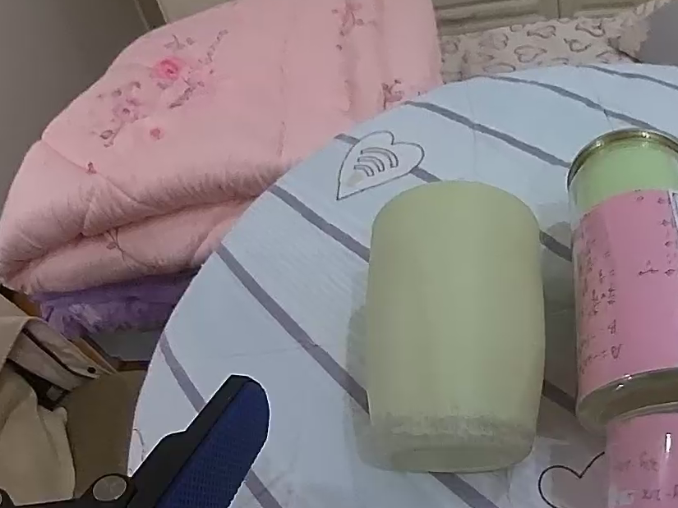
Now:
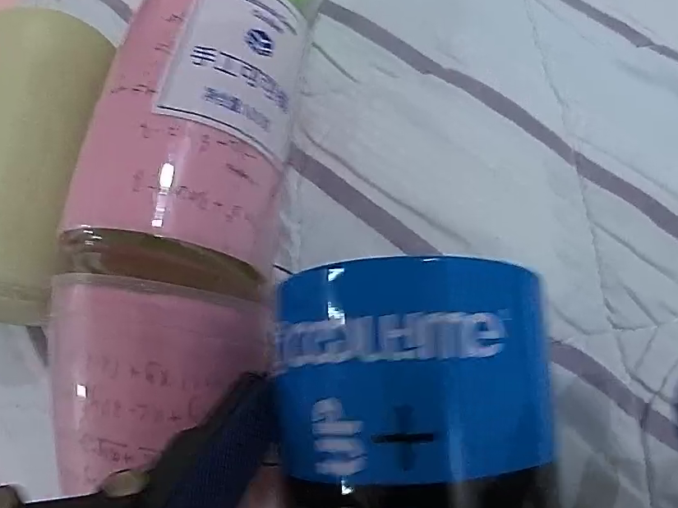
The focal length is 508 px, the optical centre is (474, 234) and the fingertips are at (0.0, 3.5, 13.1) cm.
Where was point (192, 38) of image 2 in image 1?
out of view
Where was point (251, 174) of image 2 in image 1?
out of view
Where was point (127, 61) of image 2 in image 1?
[640, 250]
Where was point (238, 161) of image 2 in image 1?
out of view
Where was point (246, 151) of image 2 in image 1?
out of view
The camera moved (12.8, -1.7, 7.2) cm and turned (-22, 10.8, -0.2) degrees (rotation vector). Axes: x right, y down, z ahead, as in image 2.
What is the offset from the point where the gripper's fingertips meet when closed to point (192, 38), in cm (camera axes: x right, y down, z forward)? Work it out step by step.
Same point in image 1: out of view, so can't triangulate
Depth by eye: about 11.7 cm
Right of the camera: about -7.8 cm
Down from the camera: about -5.4 cm
Offset = (right, down, depth) - fingertips = (-7.8, -5.4, 11.7) - (0.0, 3.5, 13.1) = (-7.8, -8.9, -1.4) cm
If I closed now, would that point be between the fingertips? no
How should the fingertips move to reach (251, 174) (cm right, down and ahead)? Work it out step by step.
Same point in image 1: out of view, so can't triangulate
Depth by eye: about 12.4 cm
Right of the camera: about -5.9 cm
Down from the camera: about -1.6 cm
Offset = (right, down, depth) - fingertips = (-5.9, -1.6, 12.4) - (0.0, 3.5, 13.1) = (-5.9, -5.1, -0.7) cm
If I closed now, would that point be between the fingertips? no
